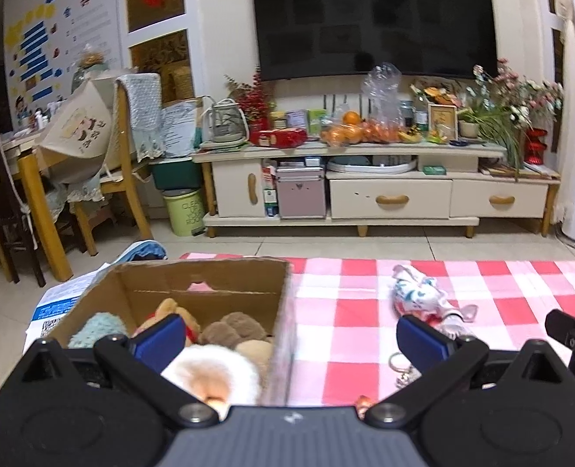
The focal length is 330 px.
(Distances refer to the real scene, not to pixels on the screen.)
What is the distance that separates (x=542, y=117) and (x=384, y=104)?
0.864m

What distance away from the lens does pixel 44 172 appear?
1231mm

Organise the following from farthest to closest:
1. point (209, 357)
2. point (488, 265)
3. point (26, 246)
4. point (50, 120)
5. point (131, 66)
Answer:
point (131, 66) > point (26, 246) > point (50, 120) > point (488, 265) > point (209, 357)

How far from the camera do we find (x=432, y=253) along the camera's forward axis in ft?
4.070

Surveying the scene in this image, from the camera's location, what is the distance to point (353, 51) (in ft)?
4.261

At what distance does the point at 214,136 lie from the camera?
1458mm

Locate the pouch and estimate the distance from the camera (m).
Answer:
[419, 295], 0.326 m

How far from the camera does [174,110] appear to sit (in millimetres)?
1532

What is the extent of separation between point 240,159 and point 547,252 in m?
1.451

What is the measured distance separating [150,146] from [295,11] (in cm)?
93.2

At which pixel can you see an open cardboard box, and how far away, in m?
[190, 280], 0.331 m

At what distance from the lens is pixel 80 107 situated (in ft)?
3.509

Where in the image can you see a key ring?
(402,365)

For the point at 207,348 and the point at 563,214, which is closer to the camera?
the point at 207,348

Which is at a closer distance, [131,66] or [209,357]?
[209,357]

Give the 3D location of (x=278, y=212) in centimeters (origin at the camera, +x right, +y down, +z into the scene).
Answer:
(-4.0, -9.2, 144.9)

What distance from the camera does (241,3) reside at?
4.274ft

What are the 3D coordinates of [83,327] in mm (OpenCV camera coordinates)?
(-200, 90, 262)

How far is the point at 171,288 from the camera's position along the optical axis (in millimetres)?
335

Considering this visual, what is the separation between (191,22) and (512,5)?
1.659 meters
